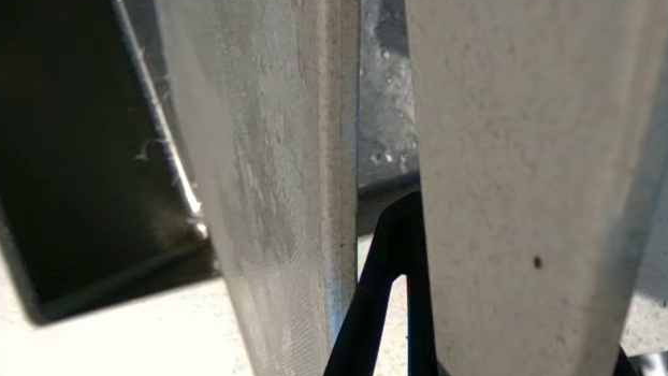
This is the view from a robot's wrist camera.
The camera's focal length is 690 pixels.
Prompt: Tell me the distance from the viewpoint to point (109, 282). Tell me briefly.
Response: Close to 0.656 m.

Prompt: Which one is deeper in the image, point (133, 131) or point (70, 300)? Answer in a sentence.
Response: That would be point (133, 131).

Prompt: which is deeper point (1, 173) or point (663, 234)
Answer in a sentence.
Response: The more distant is point (1, 173).

Prompt: Find the distance between point (81, 343) and the camera. Tell me briefly.
Response: Somewhere near 0.563 m.

